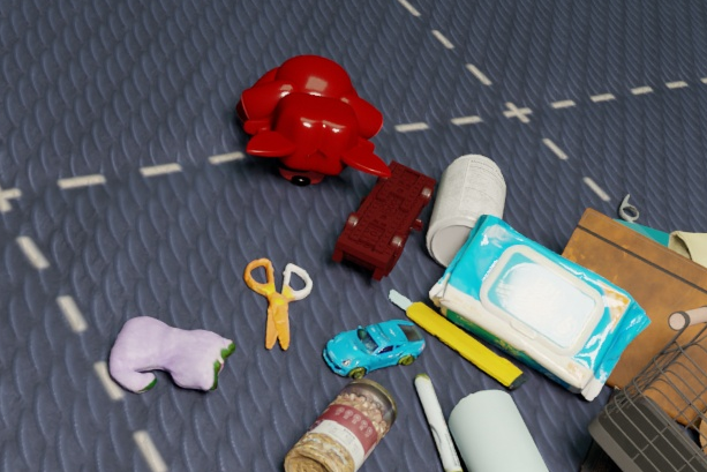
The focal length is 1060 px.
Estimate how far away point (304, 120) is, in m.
1.111
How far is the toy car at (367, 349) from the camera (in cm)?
102.9
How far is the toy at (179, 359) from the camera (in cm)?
93.3
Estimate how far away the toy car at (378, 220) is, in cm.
113.7
